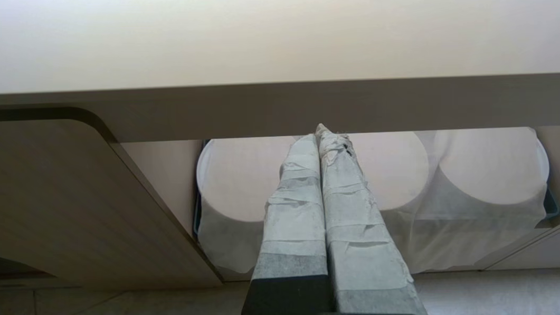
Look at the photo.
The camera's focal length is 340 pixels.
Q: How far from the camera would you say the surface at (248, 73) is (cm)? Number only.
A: 31
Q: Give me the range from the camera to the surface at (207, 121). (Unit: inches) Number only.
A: 15
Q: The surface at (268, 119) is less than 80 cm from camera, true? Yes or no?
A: yes
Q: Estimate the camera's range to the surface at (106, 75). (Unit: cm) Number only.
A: 32
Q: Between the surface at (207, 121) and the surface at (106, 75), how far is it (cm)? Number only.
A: 10
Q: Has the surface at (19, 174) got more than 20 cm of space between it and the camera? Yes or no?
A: yes
